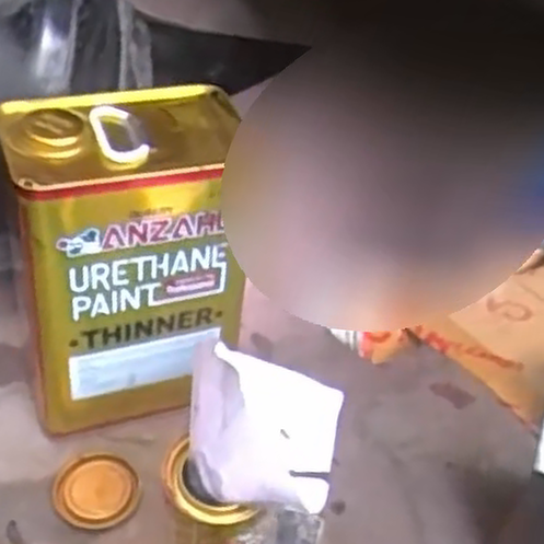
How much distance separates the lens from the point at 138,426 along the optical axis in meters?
0.69

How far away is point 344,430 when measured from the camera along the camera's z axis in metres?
0.70

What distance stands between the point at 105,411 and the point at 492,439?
32.7cm

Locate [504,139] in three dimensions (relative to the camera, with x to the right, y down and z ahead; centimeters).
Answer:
(29.2, -16.7, 105.5)

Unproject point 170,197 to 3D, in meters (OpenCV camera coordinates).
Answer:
(-0.068, -0.049, 0.564)

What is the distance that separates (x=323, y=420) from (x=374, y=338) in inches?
2.54

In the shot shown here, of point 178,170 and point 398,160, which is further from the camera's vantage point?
point 398,160

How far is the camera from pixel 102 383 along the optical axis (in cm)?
65.4

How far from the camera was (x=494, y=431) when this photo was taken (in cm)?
72.5

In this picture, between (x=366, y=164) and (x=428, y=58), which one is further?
(x=366, y=164)

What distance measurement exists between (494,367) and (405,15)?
56.6cm

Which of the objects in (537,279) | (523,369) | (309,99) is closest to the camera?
(523,369)

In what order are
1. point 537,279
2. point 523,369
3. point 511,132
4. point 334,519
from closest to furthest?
1. point 523,369
2. point 537,279
3. point 334,519
4. point 511,132

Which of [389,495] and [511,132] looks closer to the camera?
[389,495]

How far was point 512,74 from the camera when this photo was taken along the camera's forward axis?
3.223 feet

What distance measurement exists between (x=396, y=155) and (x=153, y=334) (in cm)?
59.1

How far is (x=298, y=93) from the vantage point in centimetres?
115.6

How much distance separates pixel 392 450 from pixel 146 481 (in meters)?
0.20

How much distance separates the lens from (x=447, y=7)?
0.87m

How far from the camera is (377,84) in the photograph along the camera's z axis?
42.30 inches

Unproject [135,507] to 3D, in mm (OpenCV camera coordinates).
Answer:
(-105, 181, 644)

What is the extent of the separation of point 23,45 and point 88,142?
178 mm

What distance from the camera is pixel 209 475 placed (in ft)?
1.68
